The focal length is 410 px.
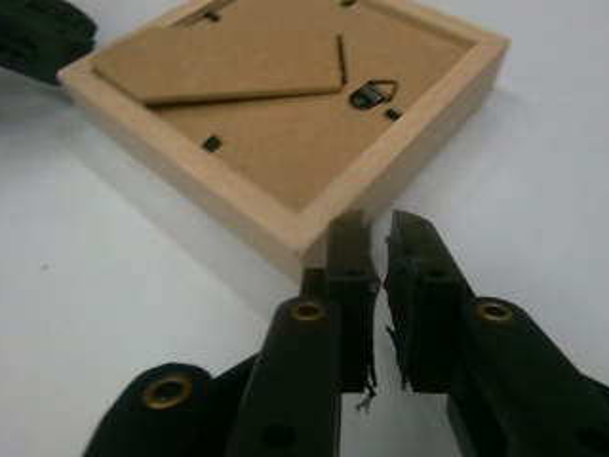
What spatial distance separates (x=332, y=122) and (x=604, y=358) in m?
0.11

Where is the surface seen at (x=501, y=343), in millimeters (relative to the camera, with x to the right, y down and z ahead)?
(29, 17, 59)

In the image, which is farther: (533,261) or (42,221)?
(42,221)

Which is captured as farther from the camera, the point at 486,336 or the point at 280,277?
the point at 280,277

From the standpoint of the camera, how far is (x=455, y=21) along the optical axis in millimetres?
157

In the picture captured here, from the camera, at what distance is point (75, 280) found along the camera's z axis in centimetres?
14.4

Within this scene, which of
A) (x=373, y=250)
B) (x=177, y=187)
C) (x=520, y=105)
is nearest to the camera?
(x=373, y=250)

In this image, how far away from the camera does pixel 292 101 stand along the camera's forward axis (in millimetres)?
144

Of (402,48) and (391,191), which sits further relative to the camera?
(402,48)

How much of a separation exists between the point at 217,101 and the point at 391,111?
0.06 metres

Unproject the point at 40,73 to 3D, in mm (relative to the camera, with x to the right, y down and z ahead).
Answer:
(-104, -62, 172)

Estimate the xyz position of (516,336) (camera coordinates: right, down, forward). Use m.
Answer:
(0.032, 0.016, 0.061)

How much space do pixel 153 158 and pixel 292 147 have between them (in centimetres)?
5.2

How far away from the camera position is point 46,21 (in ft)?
0.54

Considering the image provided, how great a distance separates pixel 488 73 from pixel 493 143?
28mm

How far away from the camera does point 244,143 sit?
13.5cm

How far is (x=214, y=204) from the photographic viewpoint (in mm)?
135

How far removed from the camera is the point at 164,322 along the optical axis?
5.25 inches

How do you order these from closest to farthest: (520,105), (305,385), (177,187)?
(305,385) < (177,187) < (520,105)

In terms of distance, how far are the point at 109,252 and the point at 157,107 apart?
2.08 inches

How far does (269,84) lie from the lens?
14.4cm

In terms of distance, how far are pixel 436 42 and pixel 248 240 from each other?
0.10m

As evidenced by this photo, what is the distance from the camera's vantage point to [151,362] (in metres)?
0.13
